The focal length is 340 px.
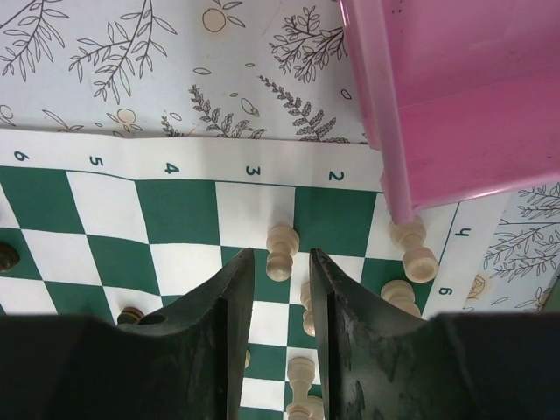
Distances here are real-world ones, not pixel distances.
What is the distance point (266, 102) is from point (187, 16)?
0.042 metres

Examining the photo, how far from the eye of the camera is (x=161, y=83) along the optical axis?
13.9 centimetres

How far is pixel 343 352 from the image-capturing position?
2.81 inches

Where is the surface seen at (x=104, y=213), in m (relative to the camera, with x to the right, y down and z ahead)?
(-0.092, 0.000, 0.174)

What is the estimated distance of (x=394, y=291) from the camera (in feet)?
0.571

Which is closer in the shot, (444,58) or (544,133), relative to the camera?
(544,133)

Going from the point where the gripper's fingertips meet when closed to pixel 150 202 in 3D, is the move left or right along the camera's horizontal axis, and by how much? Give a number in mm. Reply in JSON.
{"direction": "left", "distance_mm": 63}

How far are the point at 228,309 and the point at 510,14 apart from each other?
13.1 cm

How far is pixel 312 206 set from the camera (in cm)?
16.2

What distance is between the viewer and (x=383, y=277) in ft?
0.590

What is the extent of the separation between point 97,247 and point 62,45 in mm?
100

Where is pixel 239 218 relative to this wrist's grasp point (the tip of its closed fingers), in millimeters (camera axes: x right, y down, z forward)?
(-20, -17, 20)

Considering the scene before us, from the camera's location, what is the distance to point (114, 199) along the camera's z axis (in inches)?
6.60

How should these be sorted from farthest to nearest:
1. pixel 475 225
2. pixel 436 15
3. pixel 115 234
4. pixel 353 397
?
pixel 115 234
pixel 475 225
pixel 436 15
pixel 353 397

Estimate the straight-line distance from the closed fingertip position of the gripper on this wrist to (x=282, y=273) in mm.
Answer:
7

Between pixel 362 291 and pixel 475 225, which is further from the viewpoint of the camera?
pixel 475 225

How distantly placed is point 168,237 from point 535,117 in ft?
0.524

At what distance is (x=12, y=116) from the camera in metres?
0.152

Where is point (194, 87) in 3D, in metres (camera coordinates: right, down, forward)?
(-0.036, -0.052, 0.139)

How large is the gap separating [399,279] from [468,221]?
0.148 ft

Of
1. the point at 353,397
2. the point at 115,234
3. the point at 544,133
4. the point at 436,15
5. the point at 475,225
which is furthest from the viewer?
the point at 115,234

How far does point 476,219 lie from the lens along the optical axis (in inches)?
6.21

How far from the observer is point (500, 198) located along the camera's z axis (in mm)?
151

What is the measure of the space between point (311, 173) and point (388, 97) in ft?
0.300

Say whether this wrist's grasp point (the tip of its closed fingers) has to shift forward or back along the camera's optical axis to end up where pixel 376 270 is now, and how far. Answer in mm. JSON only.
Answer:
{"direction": "forward", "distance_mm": 29}

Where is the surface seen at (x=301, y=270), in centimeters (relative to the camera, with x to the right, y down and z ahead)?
(0.9, 3.0, 18.2)
